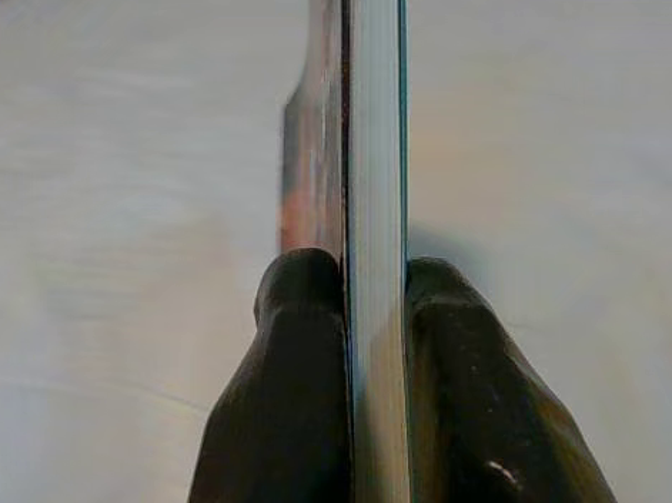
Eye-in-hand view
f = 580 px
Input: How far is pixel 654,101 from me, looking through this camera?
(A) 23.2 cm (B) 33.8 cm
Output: B
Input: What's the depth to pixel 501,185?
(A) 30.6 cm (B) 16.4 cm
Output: A
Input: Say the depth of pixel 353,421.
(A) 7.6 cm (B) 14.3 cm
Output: A
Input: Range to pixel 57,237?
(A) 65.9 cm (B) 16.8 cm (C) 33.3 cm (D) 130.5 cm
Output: C
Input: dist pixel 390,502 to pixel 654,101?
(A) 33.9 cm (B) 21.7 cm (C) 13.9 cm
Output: A
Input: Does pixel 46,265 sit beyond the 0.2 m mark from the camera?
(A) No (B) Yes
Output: B
